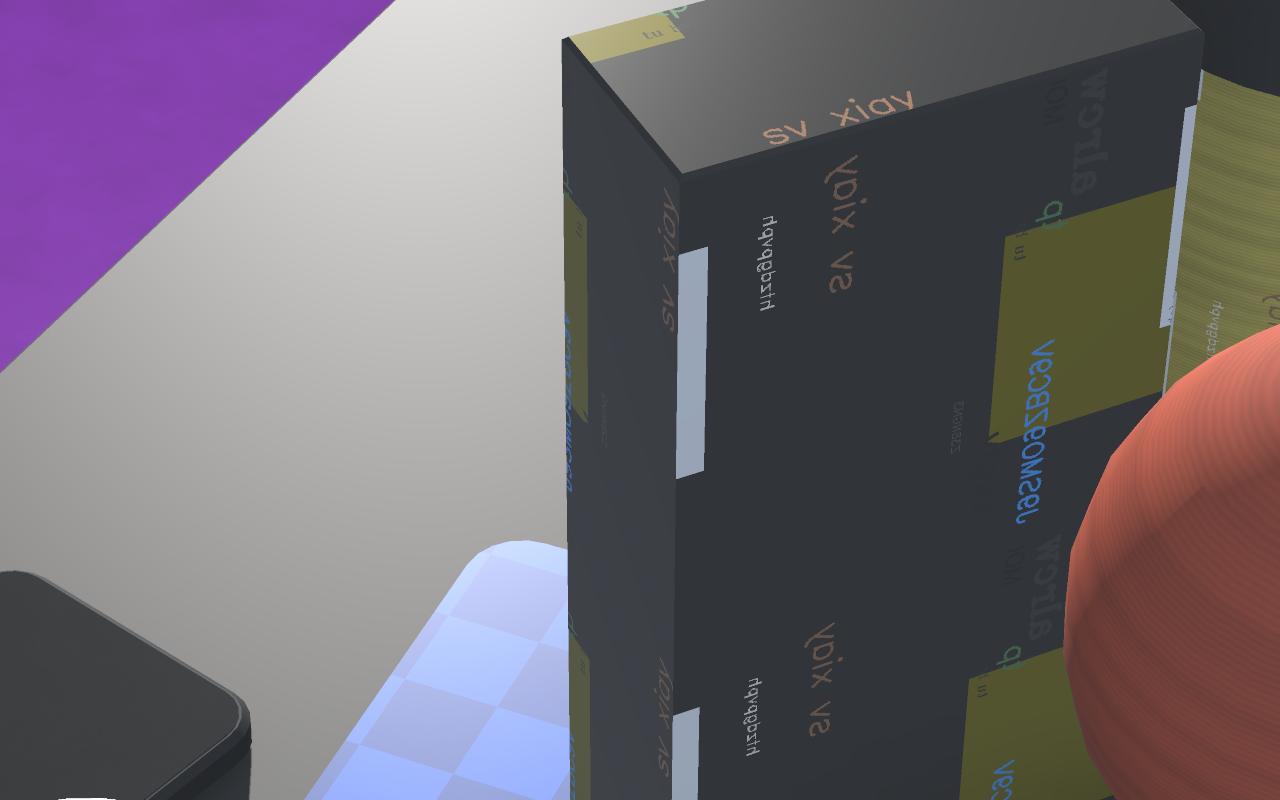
Prompt: Does the gap between the lens and the point at (x=109, y=780) exceed 40 centimeters?
Response: yes

Prompt: Compute the depth of the point at (x=718, y=68) in camera coordinates. Reply in plain English.
Response: Maybe 55.6 centimeters.

Prompt: Q: distance between the point at (x=1179, y=343) and the point at (x=718, y=68)? Reply in plain English.
Response: Close to 13.5 centimeters.

Prompt: between the point at (x=1228, y=741) and the point at (x=1179, y=343) which is further from camera
Reply in plain English.
Response: The point at (x=1179, y=343), it's more distant.

Prompt: Using depth, how far is the point at (x=1228, y=741) from the point at (x=1163, y=506)? Reply in plain English.
Response: Roughly 2.1 centimeters in a straight line.

Prompt: Range to the point at (x=595, y=709)? Reply in plain English.
Response: Roughly 63.8 centimeters from the viewpoint.

Prompt: What depth would a depth sensor at the camera report for the point at (x=1163, y=506)? Reply in plain English.
Response: I'd say 31.6 centimeters.

Prompt: How far into the scene is the point at (x=559, y=232), counting from the camera? Reply in plain English.
Response: Estimated at 83.4 centimeters.

